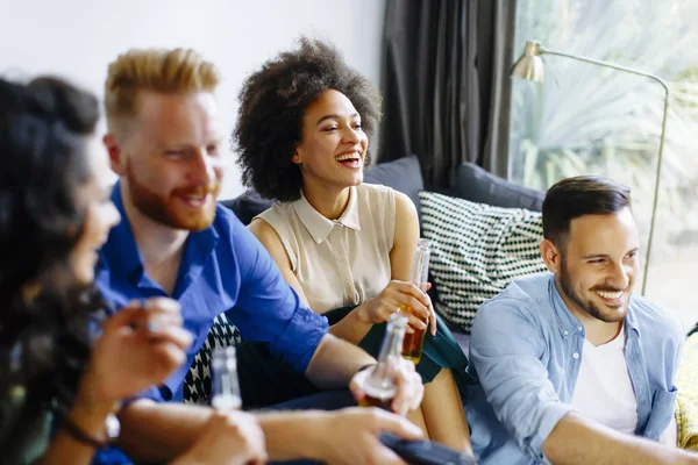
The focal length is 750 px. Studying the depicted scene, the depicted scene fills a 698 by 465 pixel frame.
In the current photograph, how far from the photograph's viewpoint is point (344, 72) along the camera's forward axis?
2189 millimetres

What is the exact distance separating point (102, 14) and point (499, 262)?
149 cm

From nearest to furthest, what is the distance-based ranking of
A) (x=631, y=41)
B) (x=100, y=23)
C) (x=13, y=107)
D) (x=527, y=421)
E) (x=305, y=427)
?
(x=13, y=107), (x=305, y=427), (x=527, y=421), (x=100, y=23), (x=631, y=41)

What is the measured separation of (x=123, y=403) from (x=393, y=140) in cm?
236

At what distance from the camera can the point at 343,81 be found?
218cm

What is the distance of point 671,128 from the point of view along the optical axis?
3.18 metres

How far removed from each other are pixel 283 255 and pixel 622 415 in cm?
94

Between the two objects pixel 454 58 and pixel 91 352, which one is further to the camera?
pixel 454 58

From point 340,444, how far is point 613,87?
8.37 ft

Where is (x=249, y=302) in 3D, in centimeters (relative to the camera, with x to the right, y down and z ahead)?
(-22, 15, 164)

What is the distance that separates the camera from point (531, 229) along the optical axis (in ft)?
8.59

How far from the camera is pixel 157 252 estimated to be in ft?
4.71

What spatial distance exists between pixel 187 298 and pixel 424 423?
657 millimetres

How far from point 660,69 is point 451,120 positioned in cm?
89

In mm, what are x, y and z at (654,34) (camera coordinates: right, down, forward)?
(1273, -827, 3125)

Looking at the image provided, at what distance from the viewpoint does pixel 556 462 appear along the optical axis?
5.17ft

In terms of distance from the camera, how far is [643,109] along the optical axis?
10.5 ft

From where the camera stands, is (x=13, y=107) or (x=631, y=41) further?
(x=631, y=41)

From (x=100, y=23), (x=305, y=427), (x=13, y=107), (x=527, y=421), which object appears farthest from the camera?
(x=100, y=23)

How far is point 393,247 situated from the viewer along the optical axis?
220 cm

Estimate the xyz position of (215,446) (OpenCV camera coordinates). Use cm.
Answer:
(-19, 30, 106)

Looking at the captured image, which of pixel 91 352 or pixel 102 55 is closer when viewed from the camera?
pixel 91 352

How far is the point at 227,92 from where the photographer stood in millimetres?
2582
